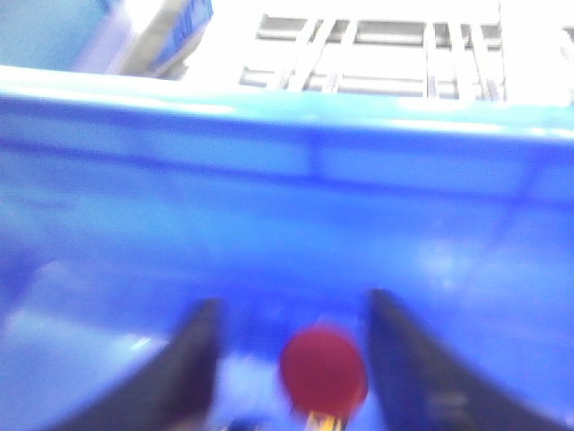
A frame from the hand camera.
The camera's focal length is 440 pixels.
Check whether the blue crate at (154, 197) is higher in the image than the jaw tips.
yes
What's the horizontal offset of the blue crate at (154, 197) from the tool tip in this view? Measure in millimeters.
left 59 mm
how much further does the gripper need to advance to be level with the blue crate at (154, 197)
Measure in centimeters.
approximately 8.4 cm
